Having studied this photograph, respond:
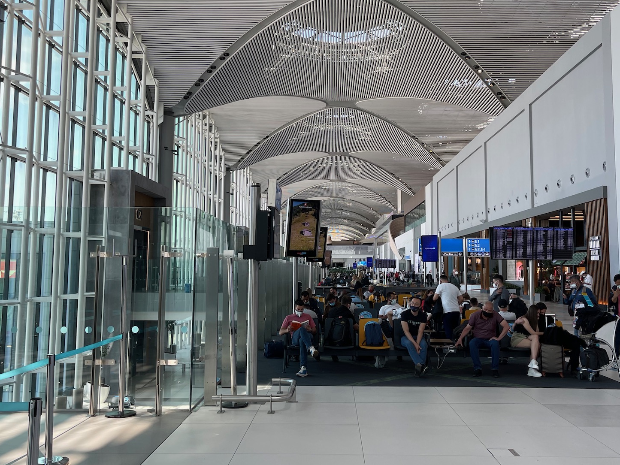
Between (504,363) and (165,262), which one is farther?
(504,363)

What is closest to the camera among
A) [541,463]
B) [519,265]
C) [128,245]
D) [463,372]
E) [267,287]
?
[541,463]

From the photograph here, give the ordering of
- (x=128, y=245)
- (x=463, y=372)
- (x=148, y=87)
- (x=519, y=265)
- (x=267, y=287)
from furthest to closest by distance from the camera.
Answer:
1. (x=519, y=265)
2. (x=148, y=87)
3. (x=267, y=287)
4. (x=463, y=372)
5. (x=128, y=245)

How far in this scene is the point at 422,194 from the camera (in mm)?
53253

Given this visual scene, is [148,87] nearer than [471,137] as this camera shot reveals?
Yes

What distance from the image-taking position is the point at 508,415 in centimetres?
656

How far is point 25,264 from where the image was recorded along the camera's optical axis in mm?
5429

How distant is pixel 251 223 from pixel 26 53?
7.39 m

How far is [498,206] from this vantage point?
92.2ft

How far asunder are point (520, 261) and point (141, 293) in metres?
25.6

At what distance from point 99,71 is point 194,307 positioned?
11490mm

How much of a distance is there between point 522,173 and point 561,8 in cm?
705

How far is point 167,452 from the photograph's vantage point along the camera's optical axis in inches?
206

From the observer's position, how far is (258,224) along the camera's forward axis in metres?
7.40

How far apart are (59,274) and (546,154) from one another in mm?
19083

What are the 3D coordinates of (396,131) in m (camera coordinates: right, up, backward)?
(4.78, 5.60, -36.41)

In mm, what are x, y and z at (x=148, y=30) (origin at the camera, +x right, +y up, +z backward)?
(-4814, 6014, -19701)

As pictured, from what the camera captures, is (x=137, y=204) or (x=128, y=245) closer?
(x=128, y=245)

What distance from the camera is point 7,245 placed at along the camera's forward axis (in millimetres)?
5387

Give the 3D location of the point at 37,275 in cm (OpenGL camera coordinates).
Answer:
(-215, -33, -534)

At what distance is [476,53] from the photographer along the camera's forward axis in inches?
882

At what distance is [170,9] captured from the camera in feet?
61.2

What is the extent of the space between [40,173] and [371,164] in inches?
1456
